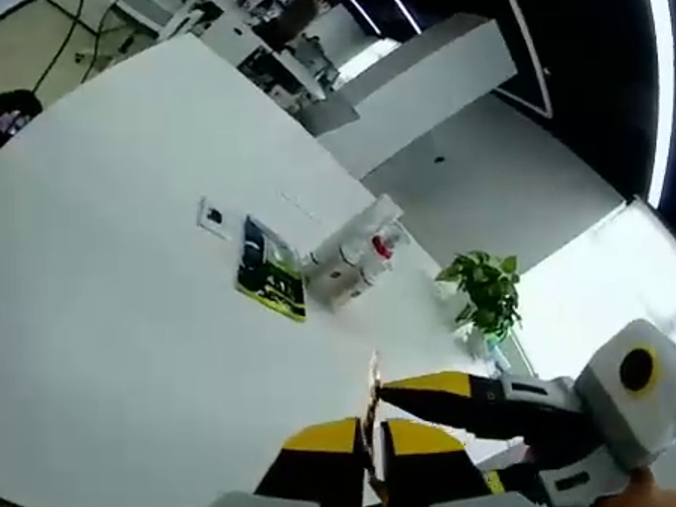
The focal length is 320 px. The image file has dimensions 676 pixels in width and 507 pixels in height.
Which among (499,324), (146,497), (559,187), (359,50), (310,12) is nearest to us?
(146,497)

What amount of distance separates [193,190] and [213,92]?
40.5 centimetres

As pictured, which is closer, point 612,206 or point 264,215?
point 264,215

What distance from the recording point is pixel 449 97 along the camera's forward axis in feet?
9.000

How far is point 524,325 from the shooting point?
2239 mm

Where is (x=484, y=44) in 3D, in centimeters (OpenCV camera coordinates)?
(132.3, -206.5, 233.9)

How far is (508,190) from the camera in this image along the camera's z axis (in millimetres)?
2802

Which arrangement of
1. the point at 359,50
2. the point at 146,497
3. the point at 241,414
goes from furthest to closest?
1. the point at 359,50
2. the point at 241,414
3. the point at 146,497

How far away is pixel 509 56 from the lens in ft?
7.946

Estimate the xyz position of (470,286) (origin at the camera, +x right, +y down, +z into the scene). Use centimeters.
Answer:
(51.6, 12.6, 116.2)

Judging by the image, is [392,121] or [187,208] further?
[392,121]

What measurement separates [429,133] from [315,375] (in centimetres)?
398.7

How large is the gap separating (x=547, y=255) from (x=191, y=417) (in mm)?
2846

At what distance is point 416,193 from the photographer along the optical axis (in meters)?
3.464

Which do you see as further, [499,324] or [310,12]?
[310,12]

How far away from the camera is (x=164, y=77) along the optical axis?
1.638 feet

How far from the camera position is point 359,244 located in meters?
0.474

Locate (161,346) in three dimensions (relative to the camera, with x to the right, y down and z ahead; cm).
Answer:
(-15.7, 7.8, 24.0)

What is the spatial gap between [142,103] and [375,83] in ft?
9.098

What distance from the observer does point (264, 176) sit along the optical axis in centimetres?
61.9

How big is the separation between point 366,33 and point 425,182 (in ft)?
11.475

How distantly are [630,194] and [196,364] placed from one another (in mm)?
3348

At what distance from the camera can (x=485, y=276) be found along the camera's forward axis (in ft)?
3.643
